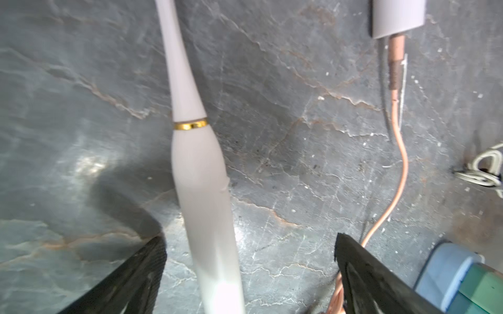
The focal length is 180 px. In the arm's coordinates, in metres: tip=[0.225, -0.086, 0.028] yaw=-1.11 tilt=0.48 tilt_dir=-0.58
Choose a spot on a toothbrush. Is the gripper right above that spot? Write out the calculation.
Toothbrush: at (213, 275)
Going straight down, the gripper lands at: (238, 227)
Offset right in the picture: about -0.020 m
Offset up in the picture: about -0.015 m
Picture right, in the arm's axes = (cos(yaw), sin(yaw)) = (cos(-1.11), sin(-1.11)) = (0.445, -0.896)
Picture up, in the arm's axes = (-sin(yaw), cos(yaw)) = (0.896, 0.445)
Move = offset right * picture right + offset up * picture up = -0.020 * (0.445, -0.896) + (-0.015) * (0.896, 0.445) = (-0.022, 0.011) m
New position = tip + move = (0.225, -0.086) + (-0.022, 0.011) = (0.203, -0.075) m
Length of the move = sqrt((-0.022)^2 + 0.011^2) = 0.025 m
Lined up (within 0.02 m)? 0.025 >= 0.02, so no
